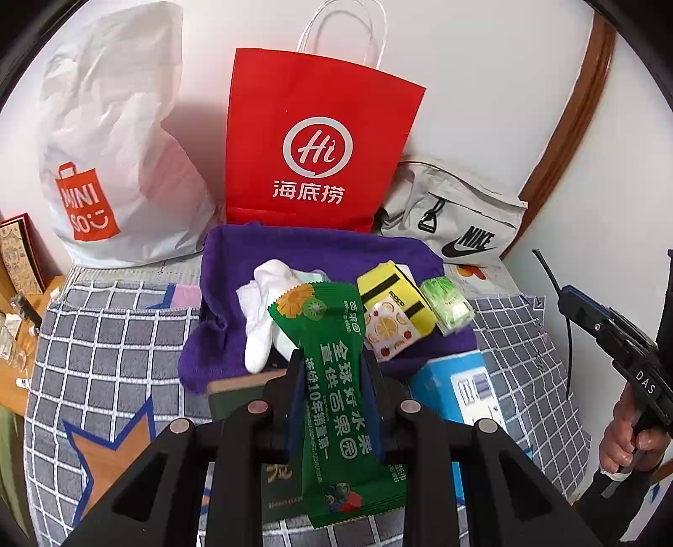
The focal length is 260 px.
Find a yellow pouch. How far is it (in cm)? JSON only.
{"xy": [396, 295], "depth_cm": 31.4}
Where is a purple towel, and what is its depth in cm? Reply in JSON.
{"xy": [320, 257], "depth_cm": 37.3}
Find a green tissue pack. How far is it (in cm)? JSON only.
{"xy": [448, 305], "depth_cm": 31.2}
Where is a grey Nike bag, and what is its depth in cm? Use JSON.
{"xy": [454, 215], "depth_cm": 39.0}
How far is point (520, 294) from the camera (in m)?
0.484
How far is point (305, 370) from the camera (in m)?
0.111
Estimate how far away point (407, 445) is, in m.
0.066
